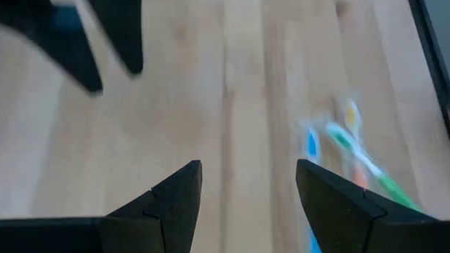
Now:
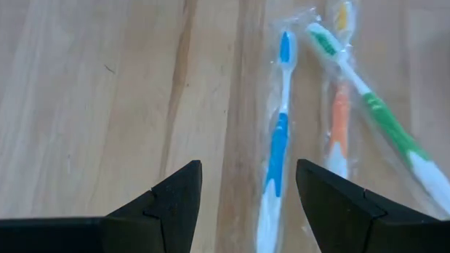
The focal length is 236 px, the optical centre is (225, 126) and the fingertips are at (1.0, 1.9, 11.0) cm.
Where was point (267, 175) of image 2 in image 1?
[311, 251]
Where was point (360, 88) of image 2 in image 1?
[373, 171]
